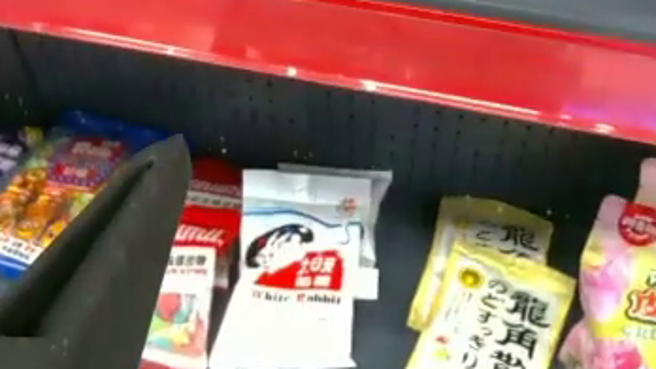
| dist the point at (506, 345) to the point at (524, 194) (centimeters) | 21.0 |
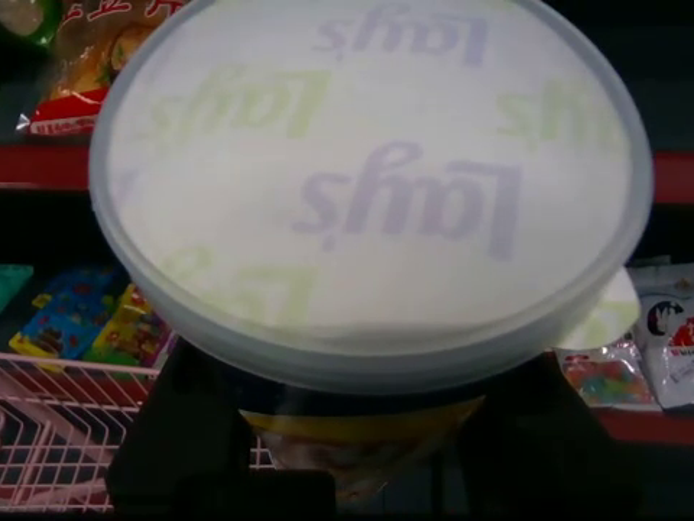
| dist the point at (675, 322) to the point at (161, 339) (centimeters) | 78.3 |
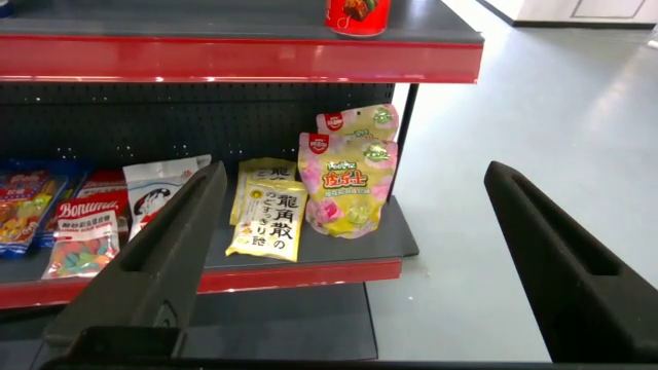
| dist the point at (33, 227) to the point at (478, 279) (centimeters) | 127.4 |
